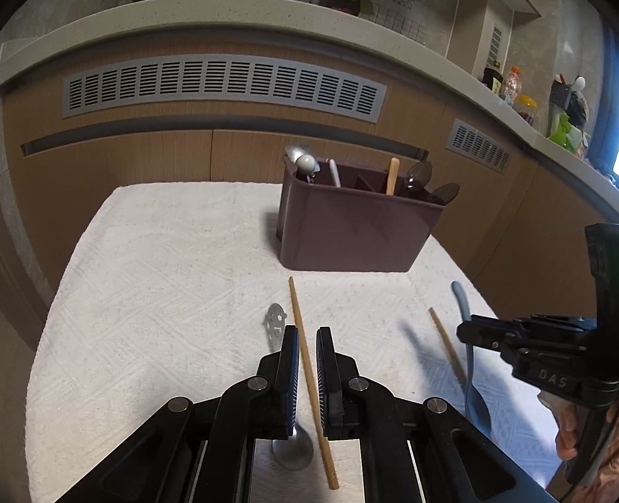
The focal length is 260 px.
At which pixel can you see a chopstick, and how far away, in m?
(309, 371), 0.192 m

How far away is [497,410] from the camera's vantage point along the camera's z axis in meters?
0.174

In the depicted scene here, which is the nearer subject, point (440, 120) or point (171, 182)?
point (171, 182)

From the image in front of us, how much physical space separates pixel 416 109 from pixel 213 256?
0.458 m

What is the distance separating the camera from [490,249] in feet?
2.371

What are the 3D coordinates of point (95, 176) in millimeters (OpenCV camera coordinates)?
(-394, -147, 338)

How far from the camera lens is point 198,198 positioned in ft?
1.202

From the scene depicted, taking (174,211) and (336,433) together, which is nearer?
(336,433)

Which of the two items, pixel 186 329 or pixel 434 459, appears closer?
pixel 434 459

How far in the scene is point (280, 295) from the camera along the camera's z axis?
0.250 m

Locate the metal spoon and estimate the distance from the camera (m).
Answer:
(277, 323), 0.220 m

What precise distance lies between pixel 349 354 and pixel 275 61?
1.366ft

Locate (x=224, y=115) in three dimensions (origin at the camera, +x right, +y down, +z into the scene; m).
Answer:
(-0.138, -0.226, 0.363)

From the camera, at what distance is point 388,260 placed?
0.303 meters

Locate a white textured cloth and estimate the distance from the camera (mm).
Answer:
[158, 284], 224 mm

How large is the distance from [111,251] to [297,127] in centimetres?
34.9

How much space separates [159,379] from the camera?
0.153 meters

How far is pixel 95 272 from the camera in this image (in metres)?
0.207

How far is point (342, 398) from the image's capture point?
0.072 meters

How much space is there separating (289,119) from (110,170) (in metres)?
0.336
